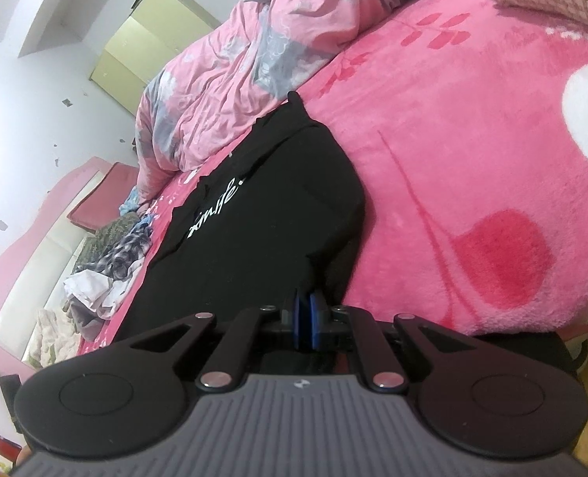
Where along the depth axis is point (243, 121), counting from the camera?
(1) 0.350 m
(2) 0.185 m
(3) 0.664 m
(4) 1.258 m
3
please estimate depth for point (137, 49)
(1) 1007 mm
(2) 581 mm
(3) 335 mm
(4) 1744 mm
4
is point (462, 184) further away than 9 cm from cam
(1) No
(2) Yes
2
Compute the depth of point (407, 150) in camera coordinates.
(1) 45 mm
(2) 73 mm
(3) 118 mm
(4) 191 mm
4
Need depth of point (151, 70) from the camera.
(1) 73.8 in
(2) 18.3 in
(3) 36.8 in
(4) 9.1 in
1
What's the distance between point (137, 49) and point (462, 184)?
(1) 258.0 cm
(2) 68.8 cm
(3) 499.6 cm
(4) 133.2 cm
1
